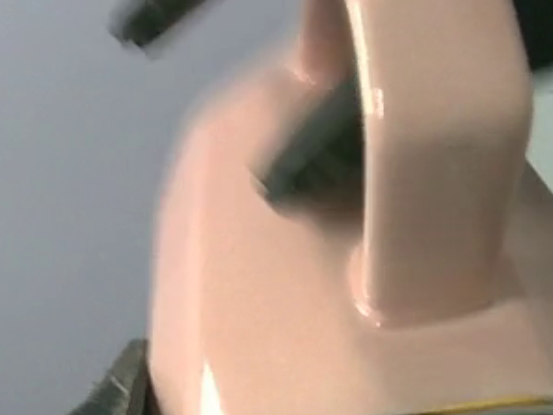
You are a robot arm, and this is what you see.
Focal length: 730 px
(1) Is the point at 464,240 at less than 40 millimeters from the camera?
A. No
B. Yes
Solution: A. No
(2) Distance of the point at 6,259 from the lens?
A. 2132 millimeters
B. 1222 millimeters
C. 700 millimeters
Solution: C. 700 millimeters
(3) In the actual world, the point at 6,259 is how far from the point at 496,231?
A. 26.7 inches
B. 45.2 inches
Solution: A. 26.7 inches
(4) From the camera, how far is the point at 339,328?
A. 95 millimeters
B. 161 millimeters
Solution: A. 95 millimeters
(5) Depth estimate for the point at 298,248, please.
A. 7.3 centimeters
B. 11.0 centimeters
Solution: B. 11.0 centimeters
